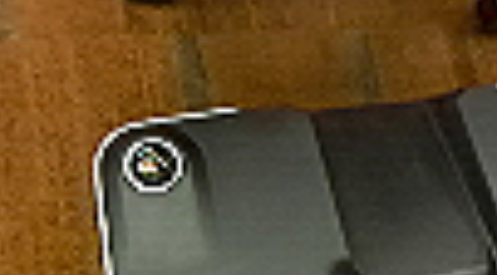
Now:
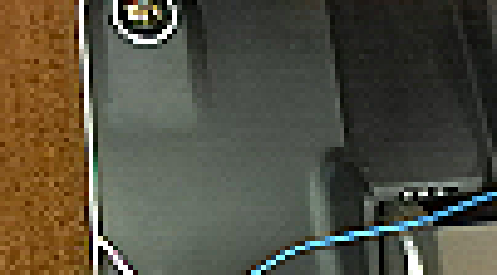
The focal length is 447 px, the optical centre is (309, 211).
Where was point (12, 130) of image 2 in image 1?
[33, 271]
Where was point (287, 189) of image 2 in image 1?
out of view
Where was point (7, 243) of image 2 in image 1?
out of view
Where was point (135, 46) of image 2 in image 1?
[147, 195]
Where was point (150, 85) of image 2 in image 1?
[162, 228]
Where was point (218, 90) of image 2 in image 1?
[225, 223]
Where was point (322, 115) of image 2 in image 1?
[323, 232]
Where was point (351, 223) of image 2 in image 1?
out of view
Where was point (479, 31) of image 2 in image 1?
[457, 132]
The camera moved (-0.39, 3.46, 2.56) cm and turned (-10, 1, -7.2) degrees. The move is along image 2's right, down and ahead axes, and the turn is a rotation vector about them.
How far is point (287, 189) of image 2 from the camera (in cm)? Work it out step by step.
Same point in image 1: out of view, so can't triangulate
Estimated depth ≈ 40.6 cm
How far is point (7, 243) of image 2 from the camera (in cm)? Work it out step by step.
Same point in image 1: out of view, so can't triangulate
Estimated depth ≈ 61.0 cm
